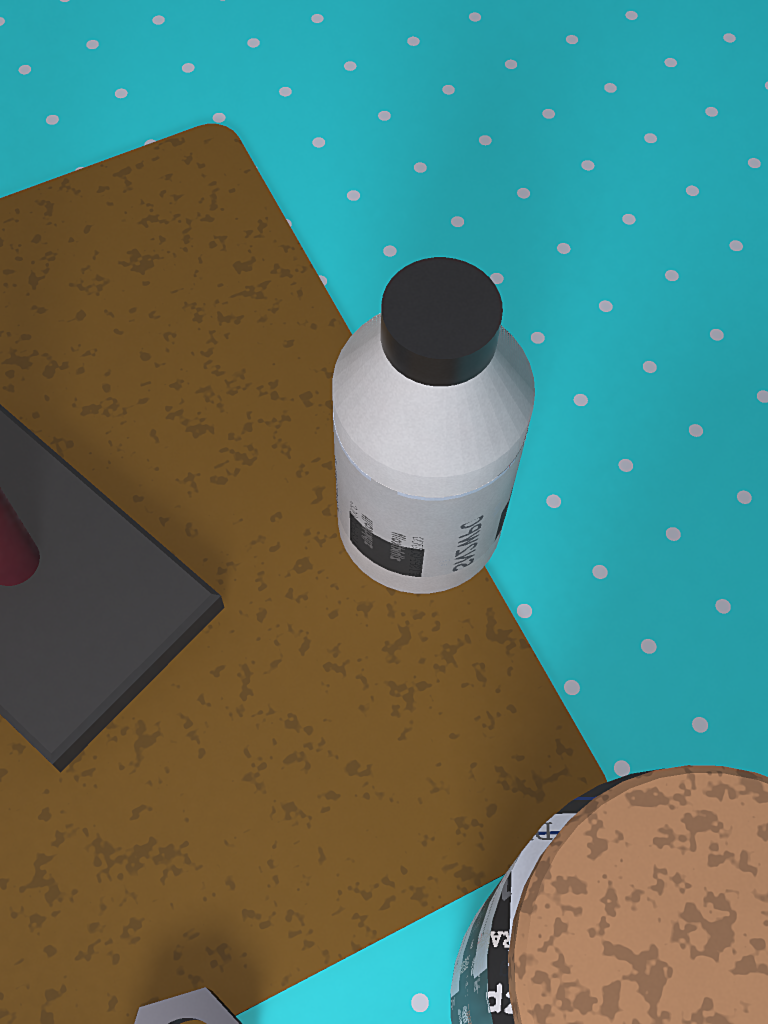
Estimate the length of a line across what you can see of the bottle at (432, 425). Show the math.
Real size ≈ 5.3 cm
Opposite edges: (333, 425), (528, 425)
Size in pixels = 528 - 333 = 195 px
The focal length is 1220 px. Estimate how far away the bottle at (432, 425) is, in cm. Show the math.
Depth = focal length · real size / size in pixels = 1220 · 5.3 / 195 = 33.2 cm
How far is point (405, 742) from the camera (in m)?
0.382
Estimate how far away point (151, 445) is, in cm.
42.4
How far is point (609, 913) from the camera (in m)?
0.232
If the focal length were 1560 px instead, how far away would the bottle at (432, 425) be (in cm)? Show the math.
Depth = focal length · real size / size in pixels = 1560 · 5.3 / 195 = 42.4 cm
